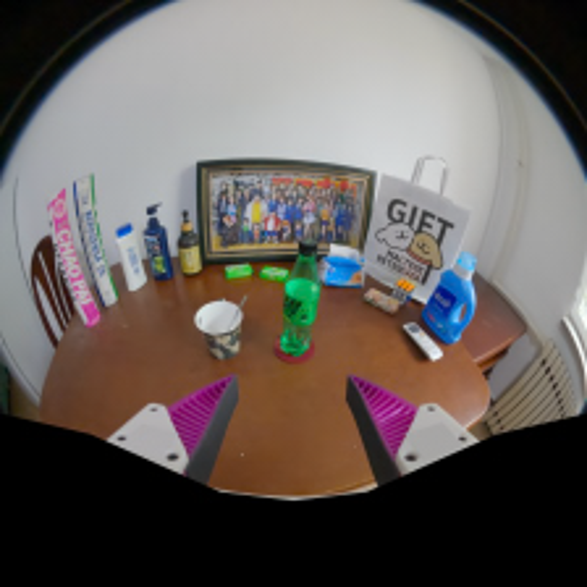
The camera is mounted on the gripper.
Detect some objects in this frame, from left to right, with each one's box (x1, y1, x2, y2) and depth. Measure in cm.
1. white bottle: [115, 223, 147, 291]; 51.9 cm
2. dark blue pump bottle: [144, 204, 173, 280]; 56.9 cm
3. brown pump bottle: [178, 210, 202, 275]; 64.9 cm
4. paper cup: [194, 301, 244, 359]; 47.3 cm
5. framed group photo: [197, 160, 375, 262]; 70.8 cm
6. green soda bottle: [280, 241, 320, 356]; 36.9 cm
7. blue tissue pack: [320, 257, 364, 288]; 69.4 cm
8. white gift bag: [364, 157, 469, 304]; 60.7 cm
9. white remote control: [404, 322, 443, 362]; 55.5 cm
10. blue detergent bottle: [422, 252, 477, 343]; 51.1 cm

